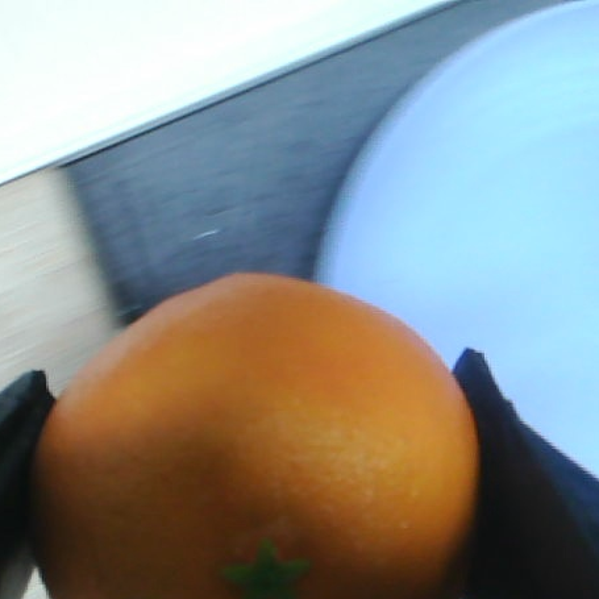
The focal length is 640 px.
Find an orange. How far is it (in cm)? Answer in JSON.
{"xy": [257, 466], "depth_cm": 8.2}
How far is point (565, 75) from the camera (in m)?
0.24
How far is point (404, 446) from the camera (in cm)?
8.7
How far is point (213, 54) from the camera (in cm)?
23.9
